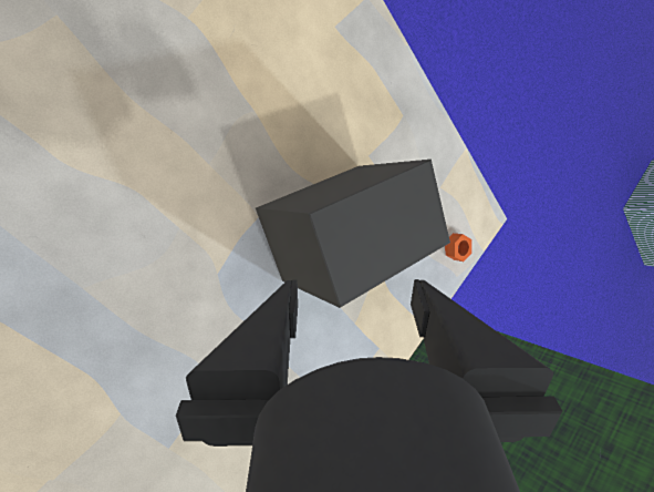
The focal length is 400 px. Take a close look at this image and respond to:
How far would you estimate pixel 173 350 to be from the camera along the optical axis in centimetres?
29.4

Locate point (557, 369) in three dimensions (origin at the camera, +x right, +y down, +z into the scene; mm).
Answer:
(375, 200, 652)

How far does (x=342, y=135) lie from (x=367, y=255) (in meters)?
0.132

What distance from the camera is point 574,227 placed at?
7.445 ft

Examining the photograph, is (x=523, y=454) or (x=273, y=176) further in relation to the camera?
(x=523, y=454)

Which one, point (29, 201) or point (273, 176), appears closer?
point (29, 201)

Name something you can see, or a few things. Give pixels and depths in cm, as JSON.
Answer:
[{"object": "box", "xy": [355, 228], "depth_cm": 25.3}, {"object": "nut", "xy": [462, 249], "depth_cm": 42.9}]

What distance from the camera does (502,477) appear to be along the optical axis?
83mm

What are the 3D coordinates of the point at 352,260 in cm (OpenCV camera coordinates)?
(1.6, 0.9, 25.4)

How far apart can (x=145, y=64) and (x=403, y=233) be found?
203 mm

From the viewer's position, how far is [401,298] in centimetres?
40.0

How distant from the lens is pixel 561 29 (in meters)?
2.004

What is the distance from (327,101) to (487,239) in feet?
0.812

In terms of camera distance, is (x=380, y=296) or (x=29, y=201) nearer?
(x=29, y=201)

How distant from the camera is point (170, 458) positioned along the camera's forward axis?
0.993 feet

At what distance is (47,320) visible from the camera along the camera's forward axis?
0.253 m

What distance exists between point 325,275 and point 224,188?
0.108 metres

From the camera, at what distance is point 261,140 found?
0.309 meters
